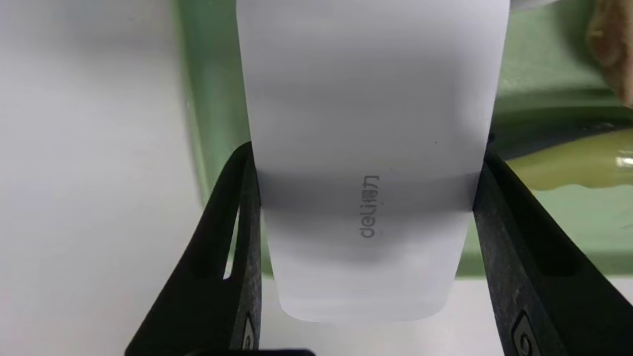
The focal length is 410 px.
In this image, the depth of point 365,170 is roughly 4.8 in.
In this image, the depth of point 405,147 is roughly 4.6 in.
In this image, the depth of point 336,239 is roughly 5.4 in.
